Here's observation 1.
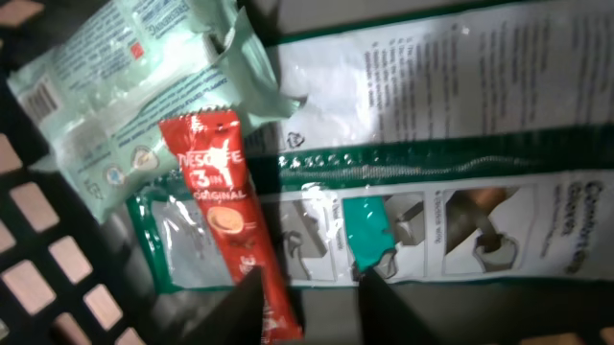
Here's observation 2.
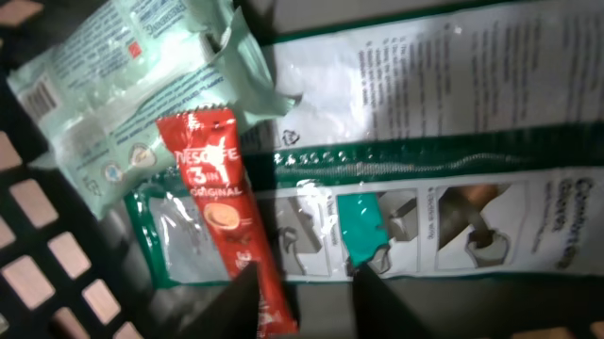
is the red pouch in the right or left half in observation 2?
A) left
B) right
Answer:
A) left
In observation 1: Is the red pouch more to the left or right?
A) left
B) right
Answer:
A) left
